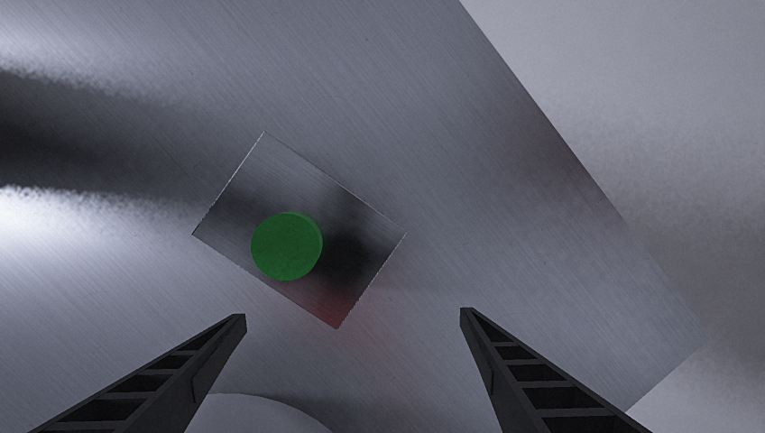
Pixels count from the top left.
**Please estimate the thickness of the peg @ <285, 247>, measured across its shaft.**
24 mm

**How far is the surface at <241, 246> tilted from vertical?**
90 deg

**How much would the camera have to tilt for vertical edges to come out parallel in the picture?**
84 deg

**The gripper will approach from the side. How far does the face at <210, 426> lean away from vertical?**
5 deg

